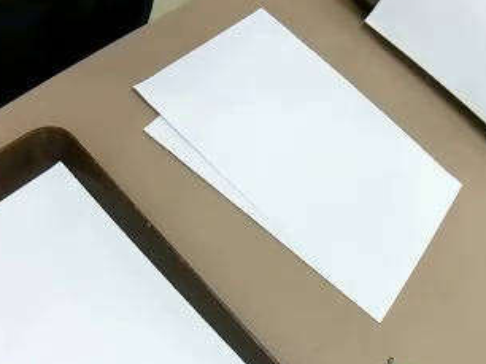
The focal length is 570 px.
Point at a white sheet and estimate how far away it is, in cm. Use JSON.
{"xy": [348, 191], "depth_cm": 57.6}
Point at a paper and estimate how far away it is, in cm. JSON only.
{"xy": [40, 286], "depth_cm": 46.6}
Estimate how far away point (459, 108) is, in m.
0.666
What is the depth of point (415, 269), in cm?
55.1
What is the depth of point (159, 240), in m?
0.485
